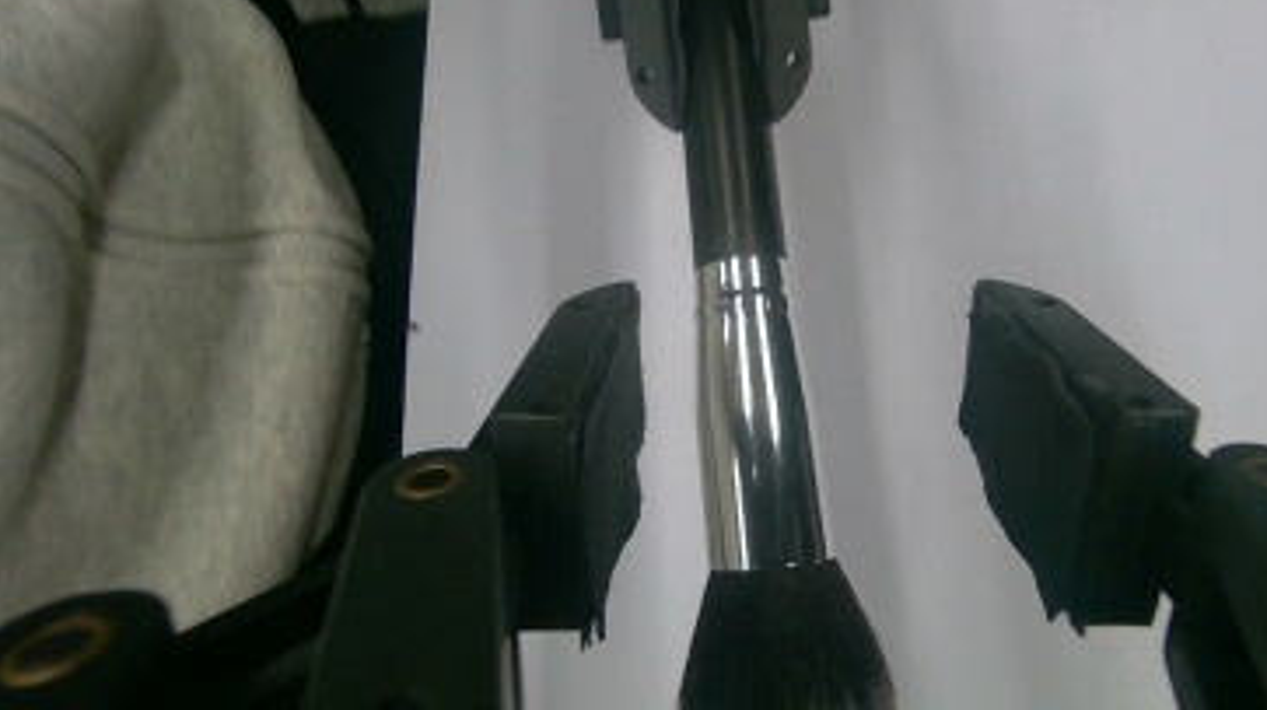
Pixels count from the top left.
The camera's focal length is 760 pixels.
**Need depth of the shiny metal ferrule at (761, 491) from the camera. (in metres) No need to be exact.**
0.11

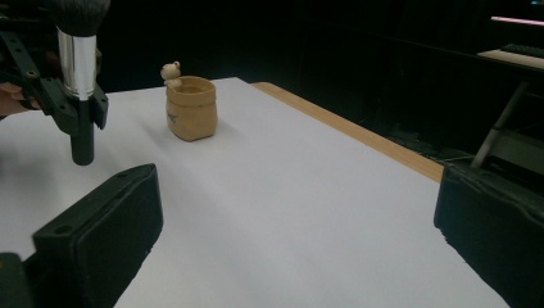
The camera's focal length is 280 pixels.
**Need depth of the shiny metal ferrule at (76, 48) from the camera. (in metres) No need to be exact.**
0.19

